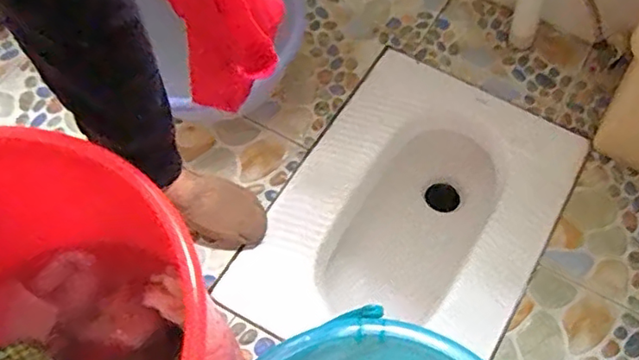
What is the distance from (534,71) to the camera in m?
1.015

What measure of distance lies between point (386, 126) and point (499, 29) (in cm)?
30.6

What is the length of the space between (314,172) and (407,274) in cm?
27.0

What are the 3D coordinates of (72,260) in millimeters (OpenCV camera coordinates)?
(-292, 99, 723)

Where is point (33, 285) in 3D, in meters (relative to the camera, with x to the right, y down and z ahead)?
(-0.332, 0.126, 0.713)

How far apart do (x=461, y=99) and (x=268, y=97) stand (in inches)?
13.80

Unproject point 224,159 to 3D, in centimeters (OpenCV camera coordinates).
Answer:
(-15.6, -3.3, 98.5)

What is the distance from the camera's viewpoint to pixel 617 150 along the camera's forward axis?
0.900 m

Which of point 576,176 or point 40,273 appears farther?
point 576,176

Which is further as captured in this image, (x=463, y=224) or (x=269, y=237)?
(x=463, y=224)

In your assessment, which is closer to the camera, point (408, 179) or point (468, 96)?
point (468, 96)

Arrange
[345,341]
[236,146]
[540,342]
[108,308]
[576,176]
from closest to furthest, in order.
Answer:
[345,341] < [108,308] < [540,342] < [576,176] < [236,146]

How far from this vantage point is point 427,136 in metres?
1.159

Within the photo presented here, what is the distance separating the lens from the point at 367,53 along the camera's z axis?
1067mm

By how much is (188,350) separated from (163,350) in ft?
0.832

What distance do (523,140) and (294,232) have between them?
0.427 m

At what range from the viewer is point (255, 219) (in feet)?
3.022

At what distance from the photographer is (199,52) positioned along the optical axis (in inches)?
22.39

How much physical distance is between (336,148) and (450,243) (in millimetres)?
299

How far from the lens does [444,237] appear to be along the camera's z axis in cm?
107.7

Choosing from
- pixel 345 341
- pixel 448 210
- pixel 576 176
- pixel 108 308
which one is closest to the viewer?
pixel 345 341

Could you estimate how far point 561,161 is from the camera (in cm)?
89.9

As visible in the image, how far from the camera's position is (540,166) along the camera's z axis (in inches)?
35.93
